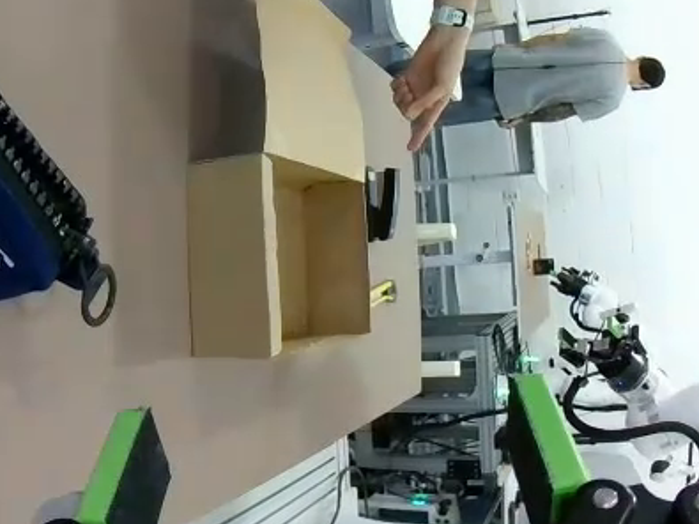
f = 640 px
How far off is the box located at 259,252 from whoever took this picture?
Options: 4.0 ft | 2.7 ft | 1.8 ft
1.8 ft

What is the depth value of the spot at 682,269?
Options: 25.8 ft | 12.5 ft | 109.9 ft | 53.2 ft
12.5 ft

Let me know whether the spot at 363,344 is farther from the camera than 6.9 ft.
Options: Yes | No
No

